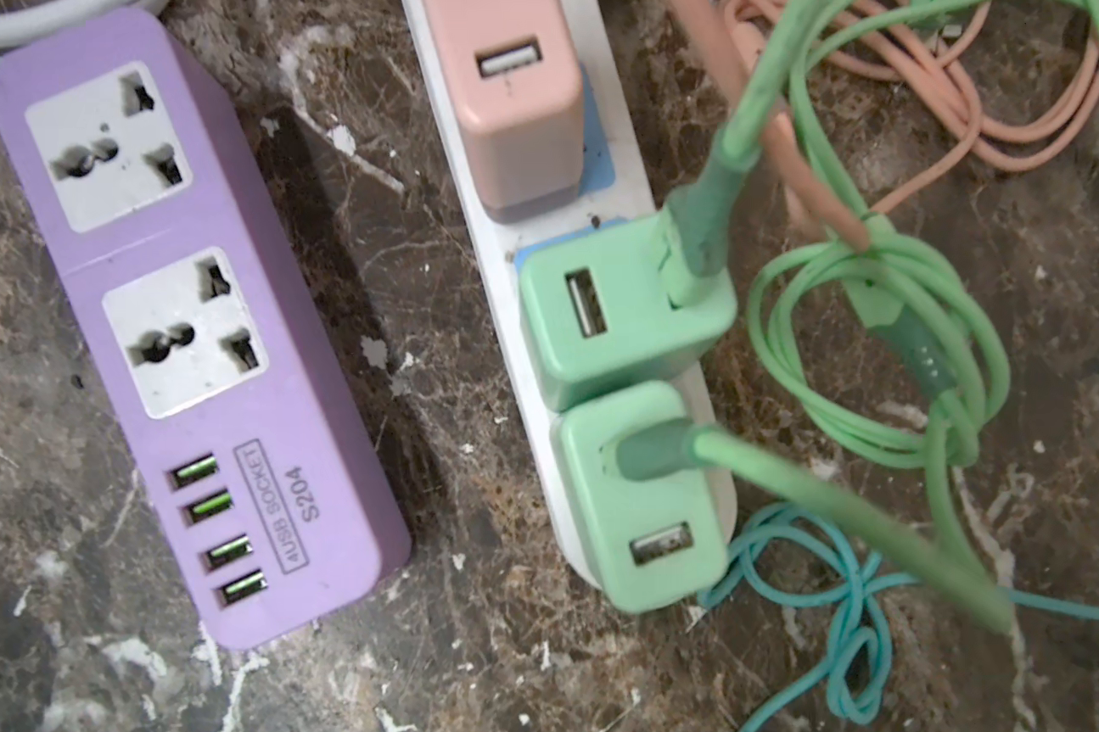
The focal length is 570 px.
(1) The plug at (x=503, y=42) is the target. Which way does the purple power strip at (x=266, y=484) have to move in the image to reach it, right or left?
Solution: right
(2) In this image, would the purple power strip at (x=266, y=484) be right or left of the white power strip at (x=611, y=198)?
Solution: left
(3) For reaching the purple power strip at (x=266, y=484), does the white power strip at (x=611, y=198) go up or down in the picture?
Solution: down
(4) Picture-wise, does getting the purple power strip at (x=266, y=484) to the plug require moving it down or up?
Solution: up
